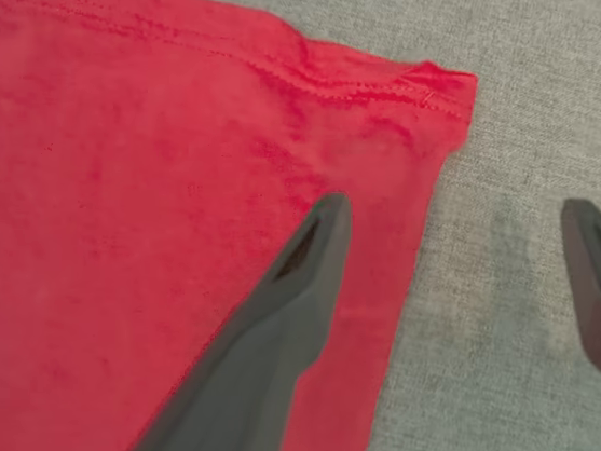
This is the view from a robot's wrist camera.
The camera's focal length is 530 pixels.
Between the spot at pixel column 596, row 345 and the spot at pixel column 399, row 335, the lens is nearest to the spot at pixel column 596, row 345.
The depth of the spot at pixel column 128, row 16 is 17.8 centimetres.
The spot at pixel column 526, row 247 appears at a camera distance of 15.8 centimetres.
The scene depth at the spot at pixel column 169, row 53 is 17.5 centimetres.
The camera sees the spot at pixel column 417, row 114 at a depth of 16.2 centimetres.
